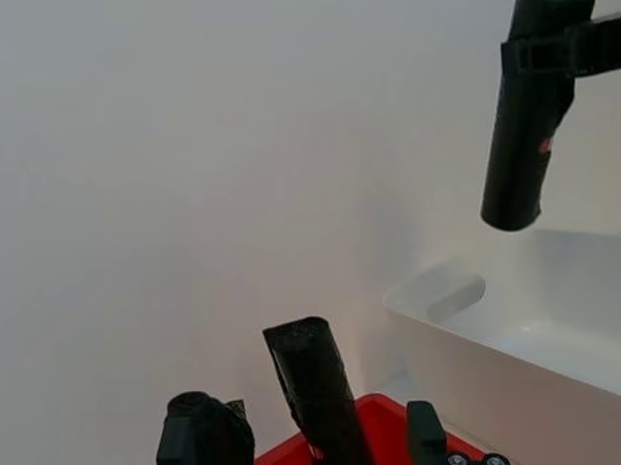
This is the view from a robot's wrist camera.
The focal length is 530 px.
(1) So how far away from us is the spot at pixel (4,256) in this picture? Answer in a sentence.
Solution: The range from the camera to the spot at pixel (4,256) is 38.2 cm.
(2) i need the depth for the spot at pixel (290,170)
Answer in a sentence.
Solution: The depth of the spot at pixel (290,170) is 49.4 cm.
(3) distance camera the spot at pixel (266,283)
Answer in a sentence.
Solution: The range from the camera to the spot at pixel (266,283) is 49.2 cm.
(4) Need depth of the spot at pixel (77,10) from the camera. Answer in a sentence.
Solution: From the lens, the spot at pixel (77,10) is about 39.4 cm away.
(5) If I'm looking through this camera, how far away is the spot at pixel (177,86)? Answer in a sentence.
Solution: The estimated depth of the spot at pixel (177,86) from the camera is 43.6 cm.
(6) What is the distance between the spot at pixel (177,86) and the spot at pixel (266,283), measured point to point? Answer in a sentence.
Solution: The spot at pixel (177,86) and the spot at pixel (266,283) are 19.1 cm apart.
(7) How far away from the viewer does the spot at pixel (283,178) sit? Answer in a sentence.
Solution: The range from the camera to the spot at pixel (283,178) is 49.2 cm.
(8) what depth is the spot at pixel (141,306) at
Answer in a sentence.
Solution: Judging by eye, the spot at pixel (141,306) is 43.6 cm from the camera.
